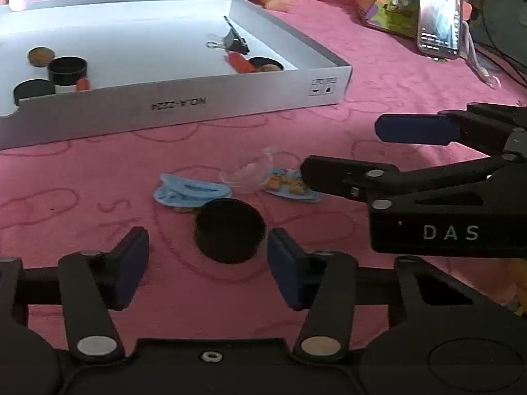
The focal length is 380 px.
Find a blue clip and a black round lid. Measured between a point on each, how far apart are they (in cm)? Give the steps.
Blue clip: at (186, 190), depth ~ 19.1 cm
Black round lid: at (228, 231), depth ~ 17.7 cm
Offset in the image plane ~ 2.7 cm
Depth offset = 19.1 - 17.7 = 1.4 cm
Total distance = sqrt(offset in the image plane**2 + depth offset**2) = sqrt(2.7**2 + 1.4**2) = 3.0 cm
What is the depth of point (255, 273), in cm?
17.1
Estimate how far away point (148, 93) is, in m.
0.234
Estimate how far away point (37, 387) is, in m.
0.046
